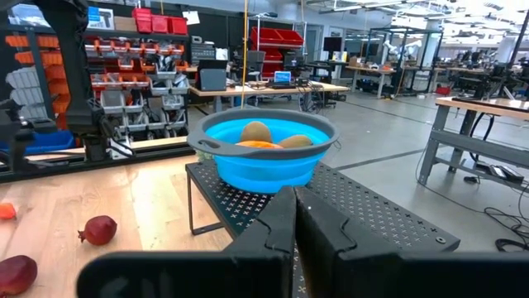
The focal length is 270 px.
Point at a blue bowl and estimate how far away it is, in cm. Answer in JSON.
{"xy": [259, 170], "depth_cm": 32.3}
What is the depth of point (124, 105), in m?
2.150
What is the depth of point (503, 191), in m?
2.543
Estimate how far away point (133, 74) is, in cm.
220.3
